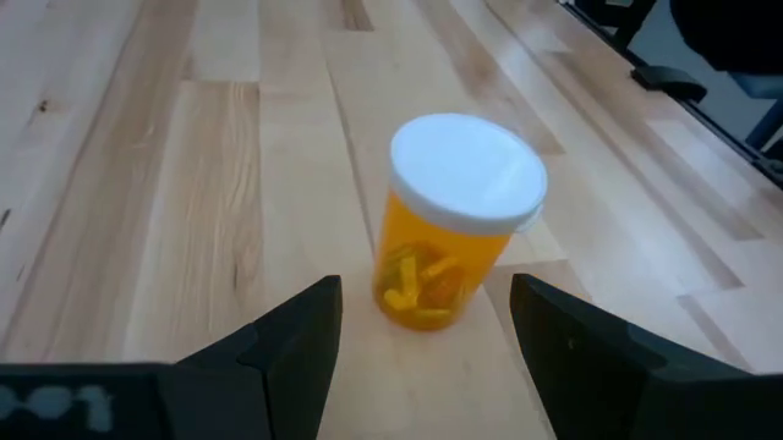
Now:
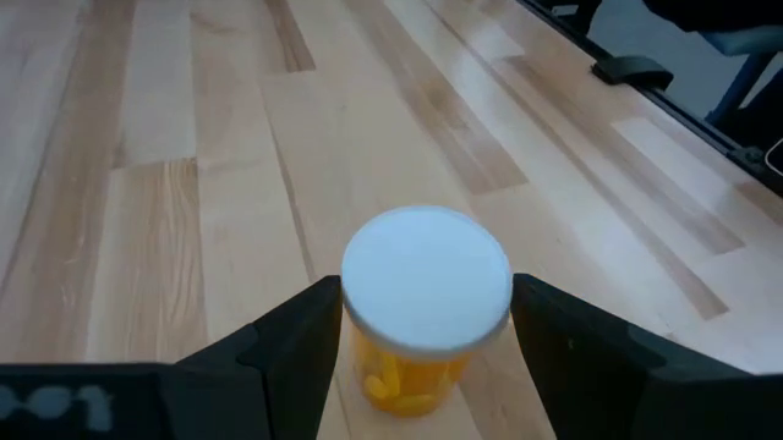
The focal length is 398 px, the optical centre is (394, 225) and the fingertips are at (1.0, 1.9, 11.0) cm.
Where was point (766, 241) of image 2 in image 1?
out of view
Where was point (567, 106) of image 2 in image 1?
[605, 100]
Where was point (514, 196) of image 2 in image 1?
[552, 162]
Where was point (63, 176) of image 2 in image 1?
[135, 77]
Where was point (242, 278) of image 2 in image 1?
[297, 185]
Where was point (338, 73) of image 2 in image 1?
[394, 37]
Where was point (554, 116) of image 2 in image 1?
[593, 106]
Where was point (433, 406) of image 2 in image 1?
[450, 320]
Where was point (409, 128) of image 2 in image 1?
[456, 93]
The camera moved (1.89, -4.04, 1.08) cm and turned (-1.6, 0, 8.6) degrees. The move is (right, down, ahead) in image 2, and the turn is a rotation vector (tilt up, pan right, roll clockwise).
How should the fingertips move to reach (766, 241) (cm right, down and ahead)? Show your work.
In image 1: out of view, so can't triangulate
Estimated depth ≈ 21.0 cm
Right of the camera ≈ 19.9 cm
Down from the camera ≈ 0.9 cm
From the fingertips = (right, down, depth) − fingertips = (19.9, 0.9, 21.0) − (1.0, 1.9, 11.0) = (18.9, -1.0, 10.0) cm
Between the fingers? no
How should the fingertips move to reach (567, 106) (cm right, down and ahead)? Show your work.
In image 1: (605, 100)
Lens distortion: small
Corrected for the turn = (605, 100) rotated by (1.6, 0, -8.6) degrees = (585, 57)
Shift in y = 57 − 106 = -49 px
Pixels from centre = 57 − 225 = -168 px
Depth = (focal length × move down − pixels from centre × move ahead) ÷ shift = (398 × (-4.04) − (-168) × 1.08) ÷ (-49) = (-1607.92 − (-181.44)) ÷ (-49) = -1426.48 ÷ (-49) = 29.1 cm
Right of the camera = (x − centre x) × depth ÷ focal length = (567 − 394) × 29.1 ÷ 398 = 12.6 cm
Down from the camera = (y − centre y) × depth ÷ focal length = (106 − 225) × 29.1 ÷ 398 = -8.7 cm
From the fingertips = (right, down, depth) − fingertips = (12.6, -8.7, 29.1) − (1.0, 1.9, 11.0) = (11.6, -10.6, 18.1) cm
Between the fingers? no
